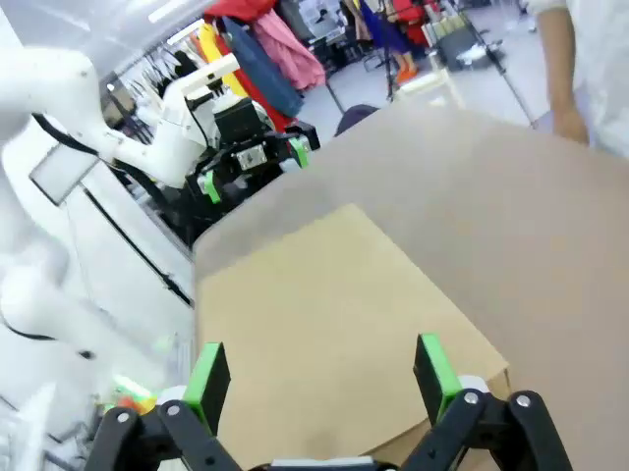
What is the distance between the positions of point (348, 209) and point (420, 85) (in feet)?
7.182

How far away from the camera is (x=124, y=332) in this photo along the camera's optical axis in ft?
2.164

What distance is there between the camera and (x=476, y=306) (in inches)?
11.51

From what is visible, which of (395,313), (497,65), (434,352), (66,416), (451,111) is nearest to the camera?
(434,352)

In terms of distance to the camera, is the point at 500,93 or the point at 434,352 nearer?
the point at 434,352

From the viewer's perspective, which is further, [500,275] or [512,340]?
[500,275]

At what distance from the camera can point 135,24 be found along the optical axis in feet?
11.948

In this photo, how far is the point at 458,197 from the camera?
41.5cm

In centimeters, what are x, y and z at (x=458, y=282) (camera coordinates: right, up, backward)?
(13.8, -3.8, -32.4)

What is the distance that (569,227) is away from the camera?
0.938 ft

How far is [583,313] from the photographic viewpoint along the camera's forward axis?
22.2 centimetres

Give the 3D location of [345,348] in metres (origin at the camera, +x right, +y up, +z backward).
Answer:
(0.019, -0.070, -0.227)

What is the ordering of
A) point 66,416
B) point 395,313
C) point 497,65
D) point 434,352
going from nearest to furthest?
point 434,352, point 395,313, point 66,416, point 497,65

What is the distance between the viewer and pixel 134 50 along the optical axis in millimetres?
4583

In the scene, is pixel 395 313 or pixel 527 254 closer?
pixel 395 313

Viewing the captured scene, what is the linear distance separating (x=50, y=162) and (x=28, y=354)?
2.414 feet

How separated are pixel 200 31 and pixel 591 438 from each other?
73.89 inches

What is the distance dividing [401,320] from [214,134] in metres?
0.356

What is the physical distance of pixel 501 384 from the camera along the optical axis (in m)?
0.166

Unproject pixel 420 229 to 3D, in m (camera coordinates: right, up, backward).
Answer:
(0.125, 0.016, -0.414)

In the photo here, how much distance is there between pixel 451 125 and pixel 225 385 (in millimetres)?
570

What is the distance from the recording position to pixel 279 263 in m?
0.350

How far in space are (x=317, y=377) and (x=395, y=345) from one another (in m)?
0.055
